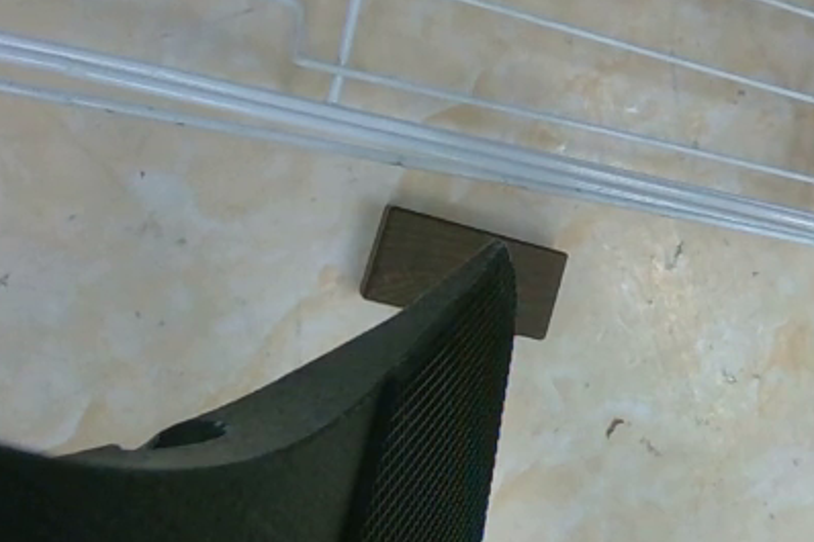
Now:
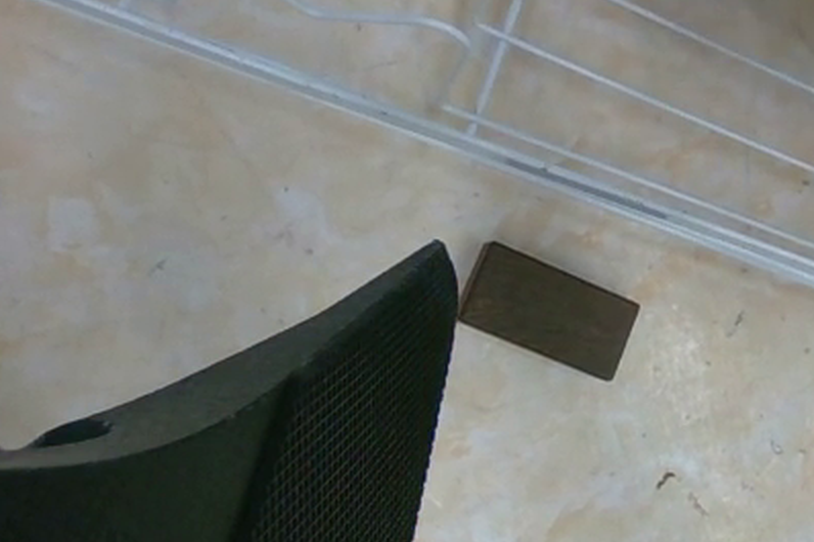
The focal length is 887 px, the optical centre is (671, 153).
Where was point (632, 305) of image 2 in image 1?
[559, 255]
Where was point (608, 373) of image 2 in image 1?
[540, 330]
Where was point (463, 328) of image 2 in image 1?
[372, 301]
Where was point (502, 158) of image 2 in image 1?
[392, 107]
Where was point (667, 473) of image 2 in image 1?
[615, 420]
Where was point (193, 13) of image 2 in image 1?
out of view
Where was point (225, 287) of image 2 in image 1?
[87, 294]
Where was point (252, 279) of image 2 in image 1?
[118, 281]
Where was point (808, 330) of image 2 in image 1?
[754, 251]
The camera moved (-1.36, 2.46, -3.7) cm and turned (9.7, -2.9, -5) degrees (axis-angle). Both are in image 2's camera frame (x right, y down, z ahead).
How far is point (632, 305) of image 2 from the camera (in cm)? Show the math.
Match in image 1: (559, 255)
Lens distortion: small
Corrected for the turn = (559, 255) rotated by (-9.7, 2.9, 5) degrees = (586, 402)
Parallax in y = 402 - 305 = 97 px
Pixels from centre = 402 - 153 = 249 px
Depth = (focal length × move down - pixels from centre × move ahead) / parallax = (887 × 2.46 - 249 × (-3.7)) / 97 = (2182.02 - (-921.3)) / 97 = 3103.32 / 97 = 32.0 cm
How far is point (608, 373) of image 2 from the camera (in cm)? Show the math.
Match in image 1: (540, 330)
Lens distortion: small
Corrected for the turn = (540, 330) rotated by (-9.7, 2.9, 5) degrees = (558, 480)
Parallax in y = 480 - 373 = 107 px
Pixels from centre = 480 - 153 = 327 px
Depth = (focal length × move down - pixels from centre × move ahead) / parallax = (887 × 2.46 - 327 × (-3.7)) / 107 = (2182.02 - (-1209.9)) / 107 = 3391.92 / 107 = 31.7 cm
